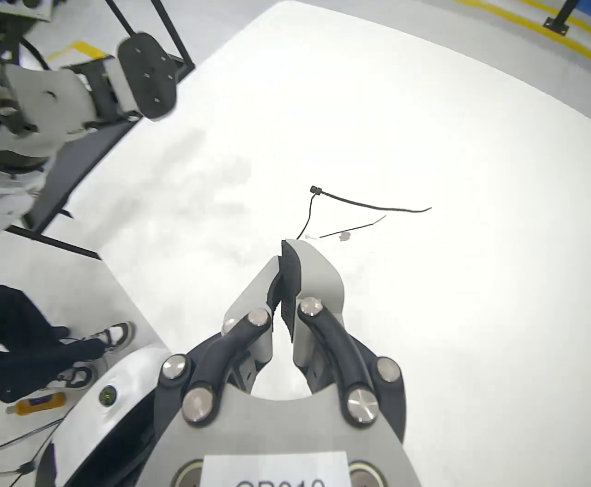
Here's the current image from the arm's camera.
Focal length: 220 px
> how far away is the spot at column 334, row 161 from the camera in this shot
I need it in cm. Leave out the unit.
30.0
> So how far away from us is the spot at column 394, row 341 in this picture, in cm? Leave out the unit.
22.4
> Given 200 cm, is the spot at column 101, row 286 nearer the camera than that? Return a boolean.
True
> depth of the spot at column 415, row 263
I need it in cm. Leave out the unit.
24.2
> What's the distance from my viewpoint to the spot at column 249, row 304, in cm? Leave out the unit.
9.5
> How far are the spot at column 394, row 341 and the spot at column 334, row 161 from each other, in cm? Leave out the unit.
22.7
